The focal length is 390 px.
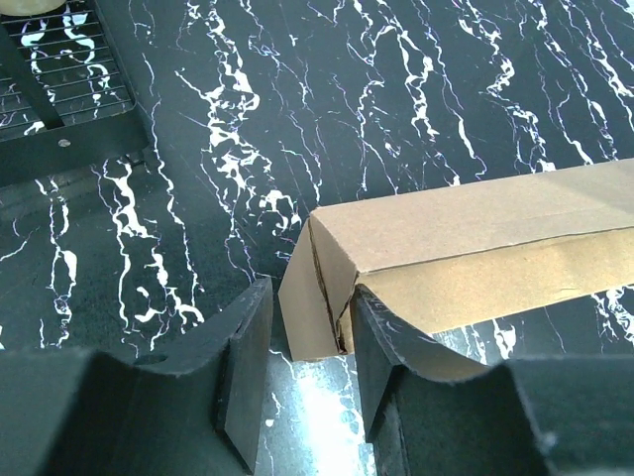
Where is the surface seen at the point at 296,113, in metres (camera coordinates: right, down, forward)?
(-0.023, -0.133, 0.401)

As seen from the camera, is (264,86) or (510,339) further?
(264,86)

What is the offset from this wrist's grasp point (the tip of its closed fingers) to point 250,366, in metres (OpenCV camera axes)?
(-0.017, 0.015, -0.044)

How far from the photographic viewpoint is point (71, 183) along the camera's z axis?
1.114 feet

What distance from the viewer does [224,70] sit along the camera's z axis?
403 mm

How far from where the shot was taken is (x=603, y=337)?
1.243 ft

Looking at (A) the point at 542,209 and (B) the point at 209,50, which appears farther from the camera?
(B) the point at 209,50

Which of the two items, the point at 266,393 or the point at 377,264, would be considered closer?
the point at 377,264

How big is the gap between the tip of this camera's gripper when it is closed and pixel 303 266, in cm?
5.1

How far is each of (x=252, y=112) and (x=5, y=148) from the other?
8.16 inches

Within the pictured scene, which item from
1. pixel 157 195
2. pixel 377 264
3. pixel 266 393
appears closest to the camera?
pixel 377 264

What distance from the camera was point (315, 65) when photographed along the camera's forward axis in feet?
1.39

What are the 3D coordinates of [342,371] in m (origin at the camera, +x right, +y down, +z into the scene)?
(0.020, 0.110, 0.329)

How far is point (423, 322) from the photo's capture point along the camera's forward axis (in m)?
0.16

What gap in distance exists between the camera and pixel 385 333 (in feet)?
0.31

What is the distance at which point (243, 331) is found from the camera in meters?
0.09

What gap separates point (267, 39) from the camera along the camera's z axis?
42.5 cm

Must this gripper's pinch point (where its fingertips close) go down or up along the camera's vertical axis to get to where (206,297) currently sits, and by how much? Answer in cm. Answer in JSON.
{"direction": "down", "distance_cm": 2.8}

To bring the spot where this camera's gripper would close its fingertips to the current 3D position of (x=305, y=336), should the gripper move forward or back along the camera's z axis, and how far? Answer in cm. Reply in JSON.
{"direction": "forward", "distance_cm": 9.1}

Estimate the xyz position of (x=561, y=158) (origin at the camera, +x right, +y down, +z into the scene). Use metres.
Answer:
(0.280, -0.096, 0.441)

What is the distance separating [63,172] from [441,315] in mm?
344

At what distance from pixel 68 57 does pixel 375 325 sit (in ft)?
1.42

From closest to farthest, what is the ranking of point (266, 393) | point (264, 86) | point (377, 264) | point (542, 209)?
point (377, 264) → point (542, 209) → point (266, 393) → point (264, 86)

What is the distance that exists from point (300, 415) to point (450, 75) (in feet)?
1.32

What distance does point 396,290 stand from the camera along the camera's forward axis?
0.16m

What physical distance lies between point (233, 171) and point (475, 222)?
0.27 meters

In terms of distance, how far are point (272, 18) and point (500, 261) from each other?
39.4 cm
